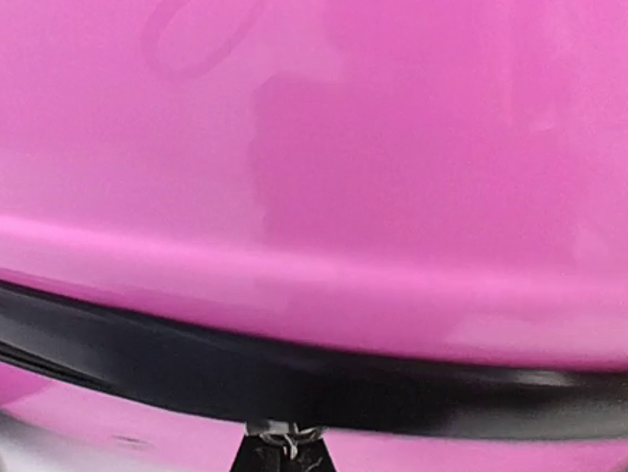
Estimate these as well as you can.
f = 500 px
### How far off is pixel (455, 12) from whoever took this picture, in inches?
1.7 inches

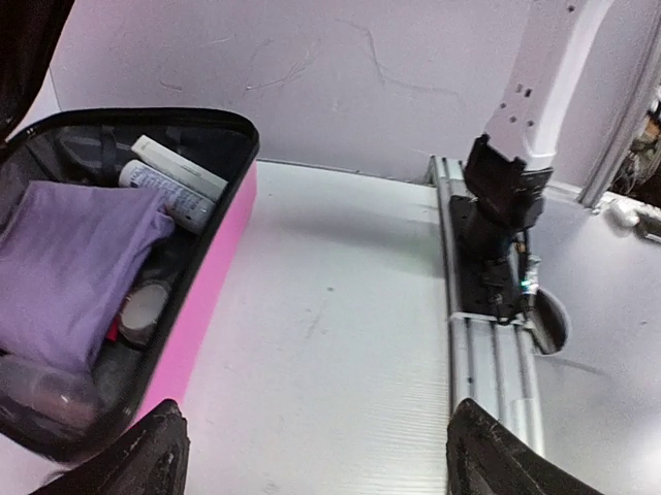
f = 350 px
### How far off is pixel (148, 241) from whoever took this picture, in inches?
12.5 inches

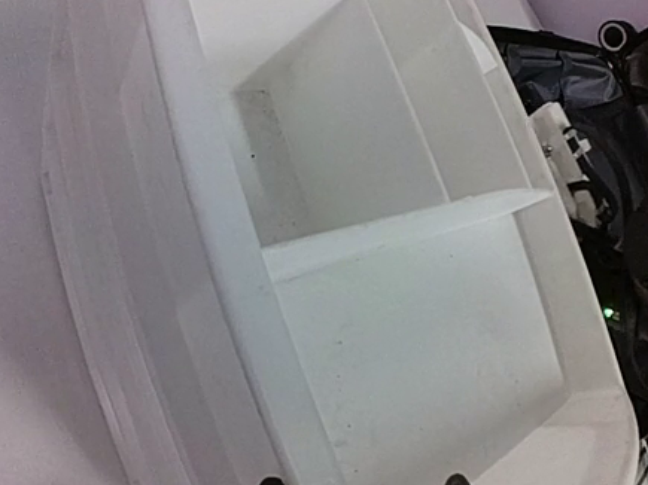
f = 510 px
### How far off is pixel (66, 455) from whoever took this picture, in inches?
10.4 inches

